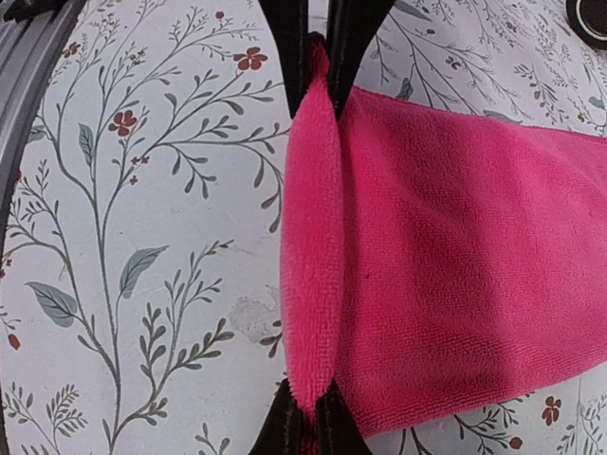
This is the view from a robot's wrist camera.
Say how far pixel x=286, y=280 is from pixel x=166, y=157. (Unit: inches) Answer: 3.5in
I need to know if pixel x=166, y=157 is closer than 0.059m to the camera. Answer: no
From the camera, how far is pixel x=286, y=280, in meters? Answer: 0.092m
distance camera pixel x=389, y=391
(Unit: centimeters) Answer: 10.5cm
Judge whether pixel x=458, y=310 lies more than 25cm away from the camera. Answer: no
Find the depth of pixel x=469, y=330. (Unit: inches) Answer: 4.6in
